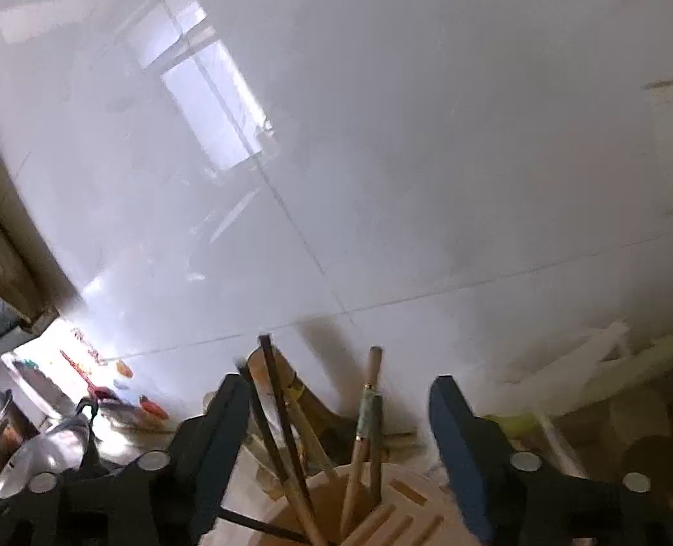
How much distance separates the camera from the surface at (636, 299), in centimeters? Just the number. 21.6
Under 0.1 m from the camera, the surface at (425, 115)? no
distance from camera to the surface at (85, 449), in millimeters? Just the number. 507
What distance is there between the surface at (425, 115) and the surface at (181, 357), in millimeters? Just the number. 375
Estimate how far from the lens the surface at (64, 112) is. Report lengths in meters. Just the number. 0.265
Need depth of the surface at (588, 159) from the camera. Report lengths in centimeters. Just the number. 18.2
